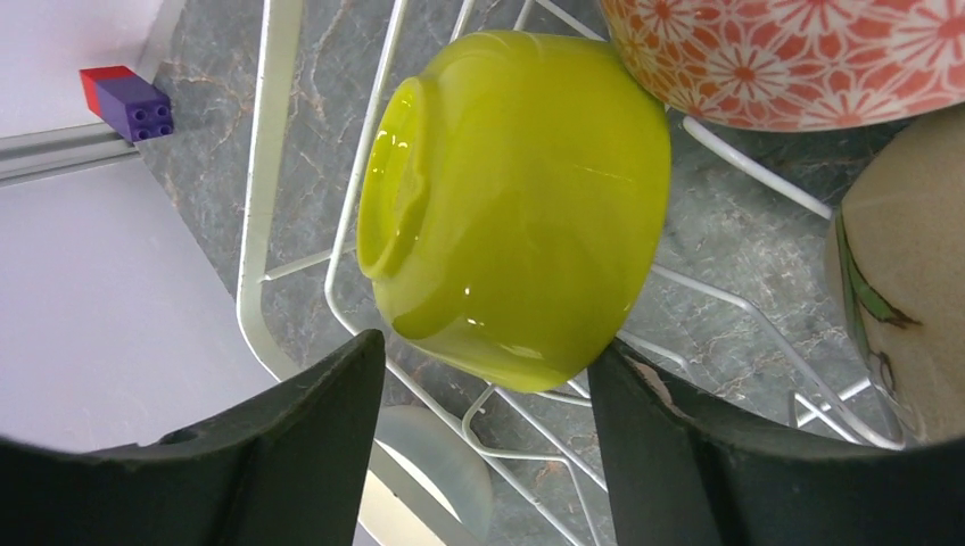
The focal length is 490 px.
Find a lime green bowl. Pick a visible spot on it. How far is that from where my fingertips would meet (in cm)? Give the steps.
Where the fingertips would meet: pixel (483, 336), depth ~ 14.9 cm
Lime green bowl: pixel (517, 187), depth ~ 10.2 cm
Forward = object depth - fingertip depth = 10.2 - 14.9 = -4.7 cm
Right of the fingertips ~ 0.8 cm
Down from the fingertips ~ -3.7 cm
Distance = sqrt(forward**2 + right**2 + down**2) = sqrt((-4.7)**2 + 0.8**2 + (-3.7)**2) = 6.0 cm
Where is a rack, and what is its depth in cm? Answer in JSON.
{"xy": [863, 431], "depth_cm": 18.9}
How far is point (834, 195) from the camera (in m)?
0.167
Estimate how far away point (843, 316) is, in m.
0.109
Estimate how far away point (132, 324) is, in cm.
46.0
